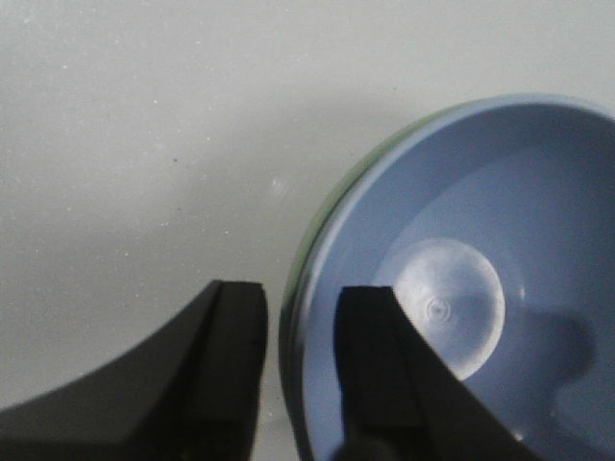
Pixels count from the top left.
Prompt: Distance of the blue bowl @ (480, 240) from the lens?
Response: Roughly 17.1cm.

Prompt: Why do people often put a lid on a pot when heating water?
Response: A lid keeps heat in, so the water boils sooner.

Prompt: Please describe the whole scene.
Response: A rounded, bowl-like item with a blue inside and a paler, greenish outer edge sits on a light grey, speckled surface, partly cut off by the right side of the photo. Two dark gripper fingers reach up from the bottom, one on either side of its rim. The photo is a bit blurry, and there is a pale round patch on the blue inside.

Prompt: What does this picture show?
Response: It shows a close view of dark gripper fingers at the rim of a blue, bowl-like item on a light grey surface.

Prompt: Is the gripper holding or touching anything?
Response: Its fingers are on either side of the rim of the blue bowl-like item, but it's not clear whether they are gripping it.

